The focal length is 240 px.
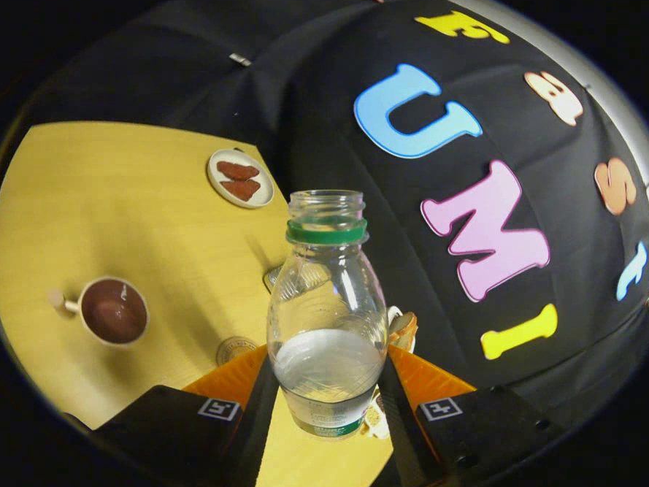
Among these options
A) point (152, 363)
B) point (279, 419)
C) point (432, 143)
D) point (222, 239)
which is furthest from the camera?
point (432, 143)

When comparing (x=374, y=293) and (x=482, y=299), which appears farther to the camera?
(x=482, y=299)

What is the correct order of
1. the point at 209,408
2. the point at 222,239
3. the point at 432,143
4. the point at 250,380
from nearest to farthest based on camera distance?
the point at 209,408
the point at 250,380
the point at 222,239
the point at 432,143

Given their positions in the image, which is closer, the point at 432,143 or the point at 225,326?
the point at 225,326

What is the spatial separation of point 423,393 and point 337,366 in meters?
0.042

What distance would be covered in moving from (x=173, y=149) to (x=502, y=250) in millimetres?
939

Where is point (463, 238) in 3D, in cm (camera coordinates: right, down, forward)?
(37.3, -1.8, 56.5)

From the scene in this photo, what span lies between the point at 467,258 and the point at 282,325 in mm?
623

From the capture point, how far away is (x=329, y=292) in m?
0.094

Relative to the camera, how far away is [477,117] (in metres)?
0.482

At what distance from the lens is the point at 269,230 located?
62.1 centimetres

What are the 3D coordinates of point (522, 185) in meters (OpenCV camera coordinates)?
(0.540, -0.191, 0.471)

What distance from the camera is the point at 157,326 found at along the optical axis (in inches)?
10.96

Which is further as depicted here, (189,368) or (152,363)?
(189,368)

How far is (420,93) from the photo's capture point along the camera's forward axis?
1.731 ft

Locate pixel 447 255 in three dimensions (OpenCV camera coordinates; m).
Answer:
(0.333, 0.035, 0.591)

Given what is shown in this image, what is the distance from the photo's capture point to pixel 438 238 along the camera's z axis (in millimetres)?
594

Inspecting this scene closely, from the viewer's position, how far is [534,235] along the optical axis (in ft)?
1.566

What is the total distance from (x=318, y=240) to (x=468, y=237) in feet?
1.995

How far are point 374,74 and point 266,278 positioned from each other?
76.5 cm

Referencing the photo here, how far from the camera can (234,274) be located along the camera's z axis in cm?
46.1

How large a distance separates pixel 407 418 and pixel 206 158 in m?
0.723

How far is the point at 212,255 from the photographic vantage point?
44.8cm
